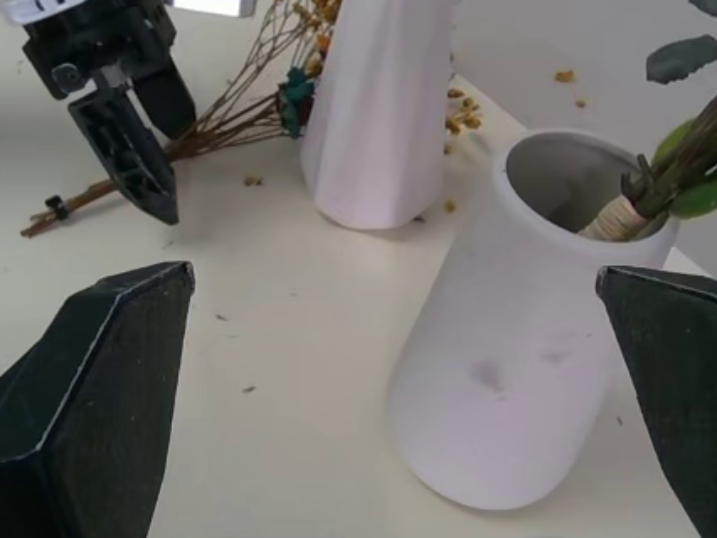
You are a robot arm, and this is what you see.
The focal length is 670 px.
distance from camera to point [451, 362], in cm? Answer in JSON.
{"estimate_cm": 22.9}
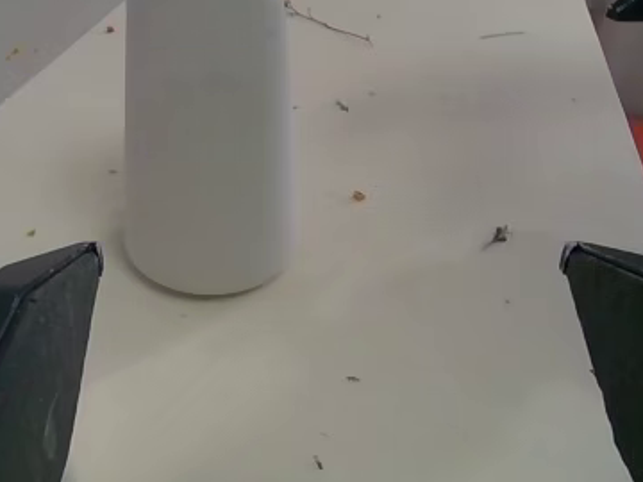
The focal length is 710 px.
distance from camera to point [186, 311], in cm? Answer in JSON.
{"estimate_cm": 29.4}
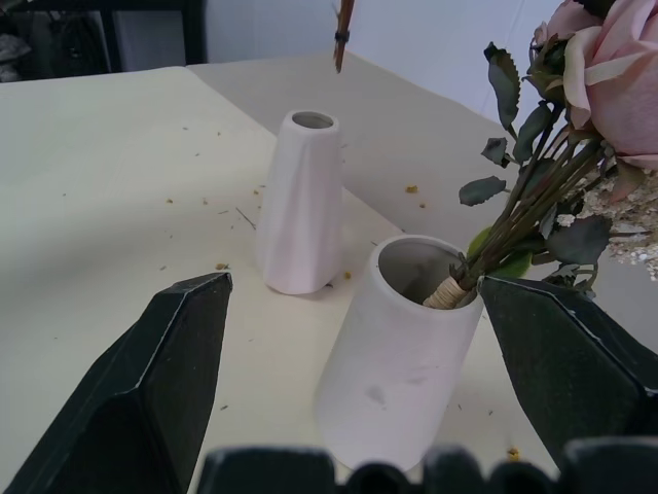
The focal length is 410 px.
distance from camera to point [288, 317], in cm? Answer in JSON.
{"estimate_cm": 33.2}
